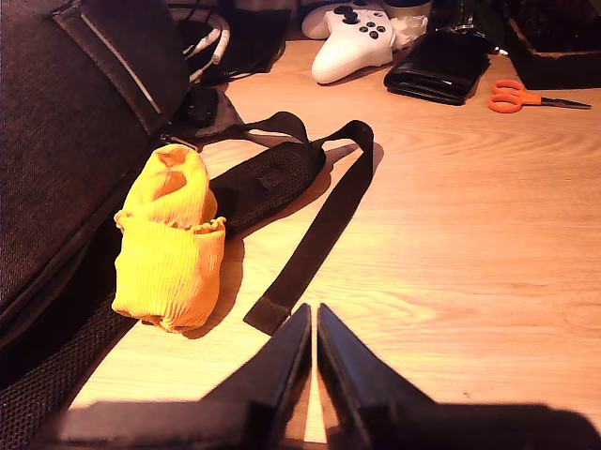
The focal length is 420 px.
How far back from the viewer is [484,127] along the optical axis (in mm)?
409

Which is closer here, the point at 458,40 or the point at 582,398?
the point at 582,398

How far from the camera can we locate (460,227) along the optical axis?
0.34 metres

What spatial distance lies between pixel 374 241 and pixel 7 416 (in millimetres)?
272

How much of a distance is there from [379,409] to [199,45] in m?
0.54

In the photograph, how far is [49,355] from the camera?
285 mm

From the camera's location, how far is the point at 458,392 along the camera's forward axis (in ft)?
0.84

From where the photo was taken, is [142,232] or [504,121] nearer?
[142,232]

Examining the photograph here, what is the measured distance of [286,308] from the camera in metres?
0.30

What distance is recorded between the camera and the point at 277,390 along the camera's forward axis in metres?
0.08

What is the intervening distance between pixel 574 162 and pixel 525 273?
5.19 inches

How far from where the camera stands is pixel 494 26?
0.49m

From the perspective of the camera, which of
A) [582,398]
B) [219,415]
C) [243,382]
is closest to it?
[219,415]

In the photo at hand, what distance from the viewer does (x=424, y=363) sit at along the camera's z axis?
271mm

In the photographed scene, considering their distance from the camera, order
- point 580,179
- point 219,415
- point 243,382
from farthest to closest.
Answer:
1. point 580,179
2. point 243,382
3. point 219,415

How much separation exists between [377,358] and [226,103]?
41.4 centimetres

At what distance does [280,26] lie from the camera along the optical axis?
572 millimetres

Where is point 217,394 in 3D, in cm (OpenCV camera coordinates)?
(-1.7, 3.2, 8.1)

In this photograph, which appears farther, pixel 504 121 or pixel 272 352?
pixel 504 121

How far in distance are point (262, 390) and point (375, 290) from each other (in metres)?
0.24

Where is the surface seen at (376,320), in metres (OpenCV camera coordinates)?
(0.048, 0.064, 0.294)

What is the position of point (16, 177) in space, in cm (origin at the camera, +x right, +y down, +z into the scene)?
(-18.5, -3.2, 27.2)

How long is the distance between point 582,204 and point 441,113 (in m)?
0.16
